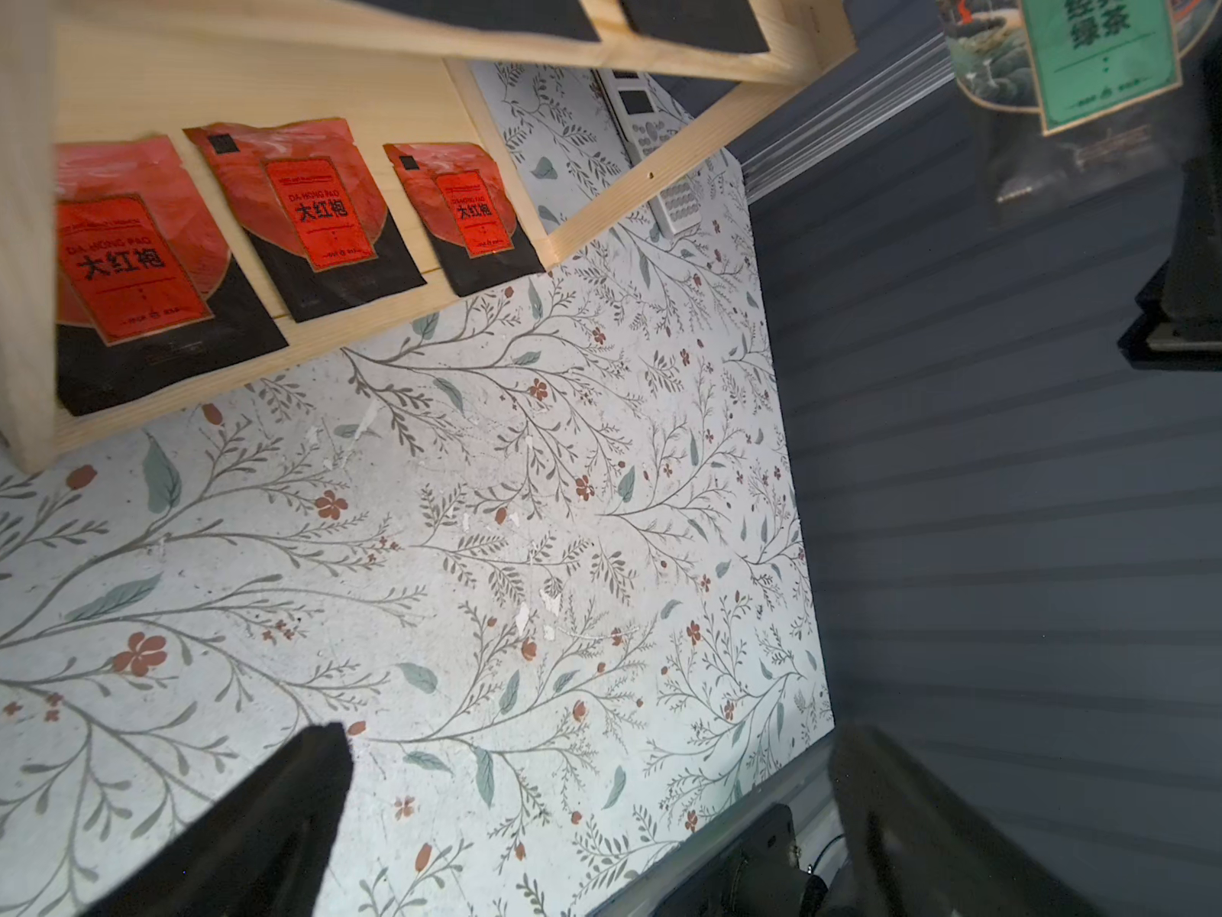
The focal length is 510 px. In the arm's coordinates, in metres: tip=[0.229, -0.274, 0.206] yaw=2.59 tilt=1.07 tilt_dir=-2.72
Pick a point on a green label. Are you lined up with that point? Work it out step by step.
Green label: pixel (1106, 59)
Where the gripper would land, going straight down: (268, 694)
Offset right in the picture ≈ 0.107 m
Offset up in the picture ≈ 0.169 m
Picture right, in the arm's axes = (cos(yaw), sin(yaw)) = (cos(2.59), sin(2.59)) = (-0.852, 0.524)
Picture up, in the arm's axes = (-sin(yaw), cos(yaw)) = (-0.524, -0.852)
Move = offset right * picture right + offset up * picture up = 0.107 * (-0.852, 0.524) + 0.169 * (-0.524, -0.852) = (-0.180, -0.088) m
New position = tip + move = (0.229, -0.274) + (-0.180, -0.088) = (0.049, -0.362) m
Length of the move = sqrt((-0.180)^2 + (-0.088)^2) = 0.200 m
Lined up (within 0.02 m)? 0.200 >= 0.02, so no
